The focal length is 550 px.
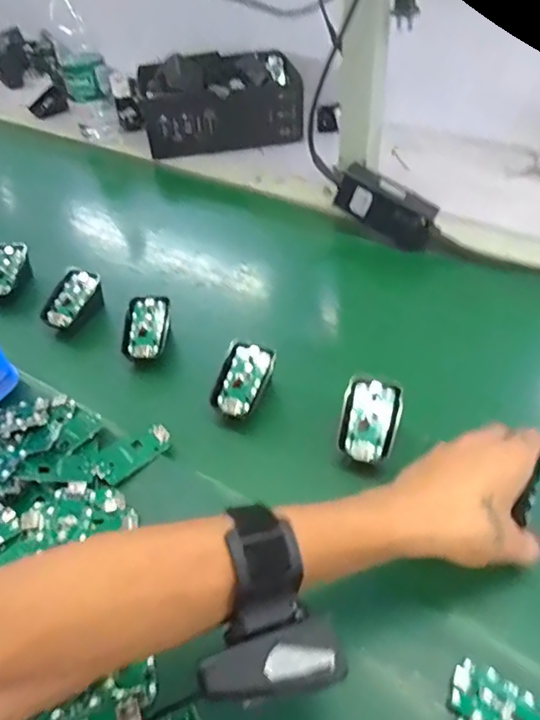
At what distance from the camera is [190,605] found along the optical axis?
265 millimetres

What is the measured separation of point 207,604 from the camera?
0.886 ft

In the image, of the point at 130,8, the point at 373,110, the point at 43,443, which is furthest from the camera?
the point at 130,8

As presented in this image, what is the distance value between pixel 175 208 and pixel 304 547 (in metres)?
0.752

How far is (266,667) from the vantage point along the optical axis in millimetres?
261

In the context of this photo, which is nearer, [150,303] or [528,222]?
[150,303]

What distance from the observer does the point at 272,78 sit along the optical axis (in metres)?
0.878

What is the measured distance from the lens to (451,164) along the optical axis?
0.785 meters

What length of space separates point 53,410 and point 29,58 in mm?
1131

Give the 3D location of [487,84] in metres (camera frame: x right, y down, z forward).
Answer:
(0.396, -0.501, 0.996)

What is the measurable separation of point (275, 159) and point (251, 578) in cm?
74.9

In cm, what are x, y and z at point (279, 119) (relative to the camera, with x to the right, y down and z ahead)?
(1.5, -37.0, 83.9)

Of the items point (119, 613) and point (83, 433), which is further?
point (83, 433)

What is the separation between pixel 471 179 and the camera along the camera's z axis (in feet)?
2.526

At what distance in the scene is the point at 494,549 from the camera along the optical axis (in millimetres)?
321

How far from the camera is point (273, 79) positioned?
880 millimetres

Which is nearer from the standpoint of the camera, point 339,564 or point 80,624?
point 80,624

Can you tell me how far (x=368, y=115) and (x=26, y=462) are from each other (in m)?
0.507

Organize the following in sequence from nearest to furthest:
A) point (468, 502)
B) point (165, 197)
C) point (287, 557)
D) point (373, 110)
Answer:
point (287, 557) < point (468, 502) < point (373, 110) < point (165, 197)

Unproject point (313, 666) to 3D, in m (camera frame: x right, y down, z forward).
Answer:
(0.021, 0.147, 0.263)

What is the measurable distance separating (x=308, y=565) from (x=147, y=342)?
1.017 feet

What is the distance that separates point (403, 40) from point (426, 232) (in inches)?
21.82

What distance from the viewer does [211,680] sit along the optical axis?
0.261 meters
